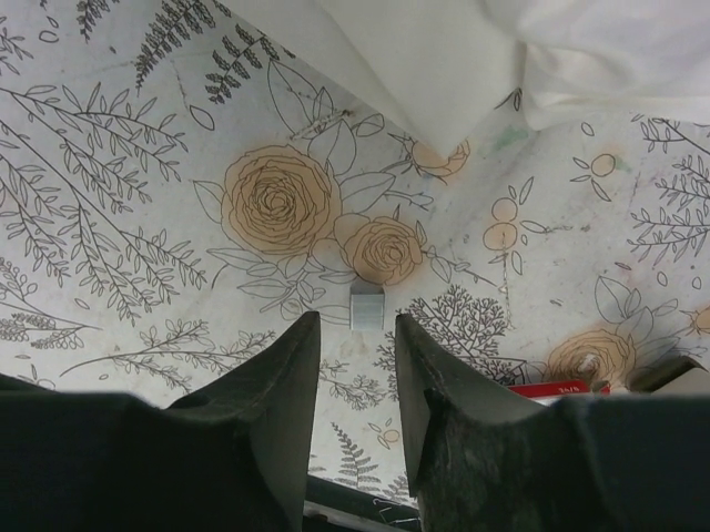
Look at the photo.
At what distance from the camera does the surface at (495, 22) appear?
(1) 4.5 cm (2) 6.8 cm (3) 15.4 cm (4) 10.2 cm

4

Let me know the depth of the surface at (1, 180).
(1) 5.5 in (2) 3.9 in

1

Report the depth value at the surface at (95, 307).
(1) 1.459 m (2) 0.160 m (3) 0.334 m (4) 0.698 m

2

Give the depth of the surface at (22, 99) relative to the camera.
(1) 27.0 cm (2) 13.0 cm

2

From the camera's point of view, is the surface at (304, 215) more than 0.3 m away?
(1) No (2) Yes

1

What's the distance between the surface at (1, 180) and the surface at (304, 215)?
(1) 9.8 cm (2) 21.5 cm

1

